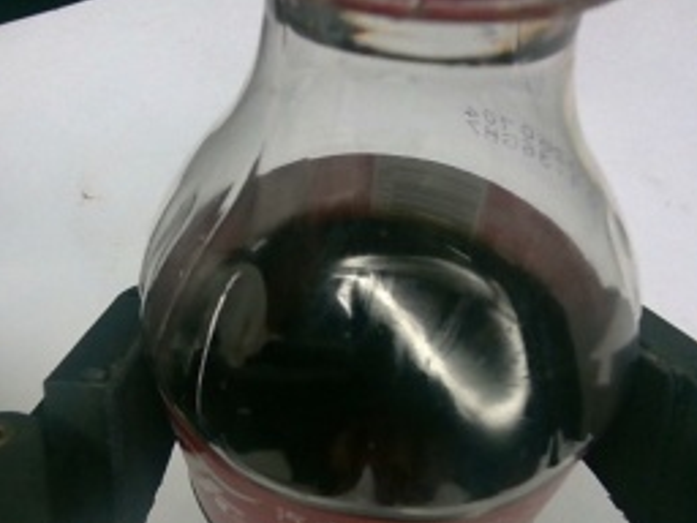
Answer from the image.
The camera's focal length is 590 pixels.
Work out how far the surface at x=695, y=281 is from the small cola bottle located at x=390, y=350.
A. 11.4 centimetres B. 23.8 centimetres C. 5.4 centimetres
B

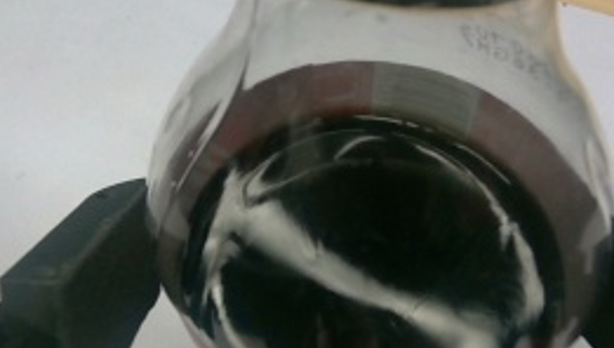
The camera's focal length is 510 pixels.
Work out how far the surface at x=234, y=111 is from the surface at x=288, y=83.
0.8 centimetres

